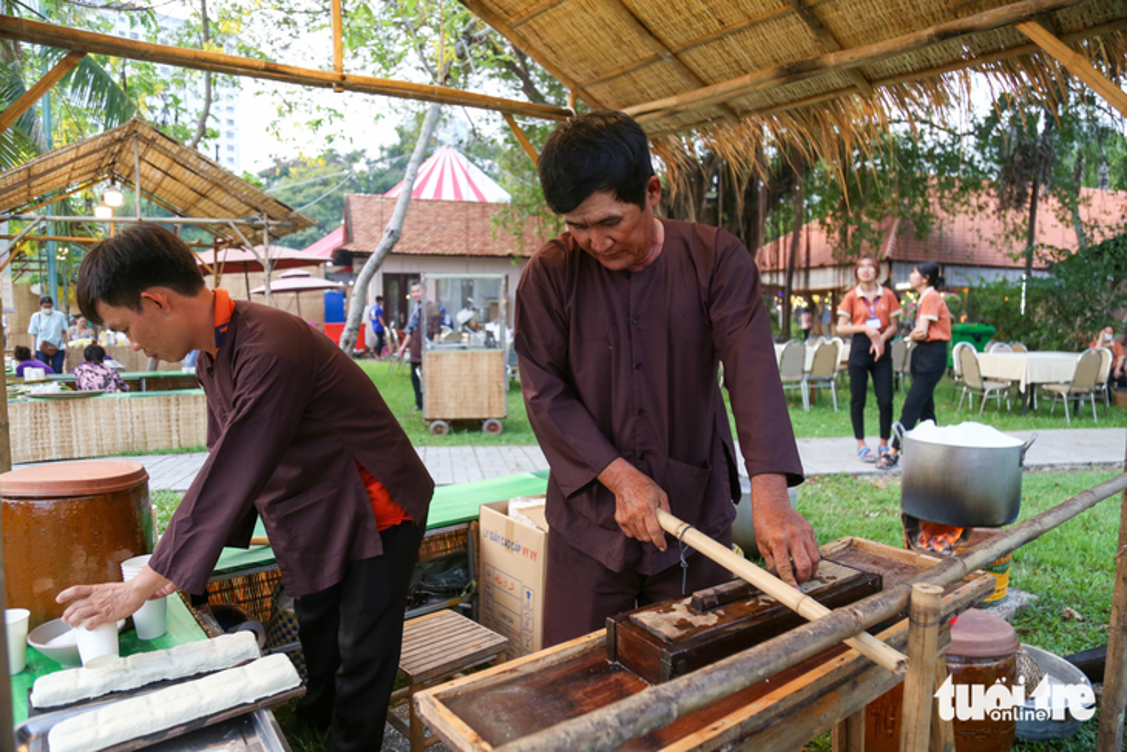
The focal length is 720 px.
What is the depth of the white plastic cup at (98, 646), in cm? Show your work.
Edges: (75, 643), (118, 643)
True size ≈ 10.1 cm
Size in pixels = 118 - 75 = 43 px
Depth = focal length · true size / size in pixels = 720 · 10.1 / 43 = 169.1 cm
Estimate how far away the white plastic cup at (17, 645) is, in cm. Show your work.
Edges: (17, 608), (17, 674)
True size ≈ 15.9 cm
Size in pixels = 674 - 608 = 66 px
Depth = focal length · true size / size in pixels = 720 · 15.9 / 66 = 173.5 cm
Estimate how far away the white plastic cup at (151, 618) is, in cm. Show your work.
Edges: (150, 599), (150, 639)
True size ≈ 10.6 cm
Size in pixels = 639 - 599 = 40 px
Depth = focal length · true size / size in pixels = 720 · 10.6 / 40 = 190.8 cm
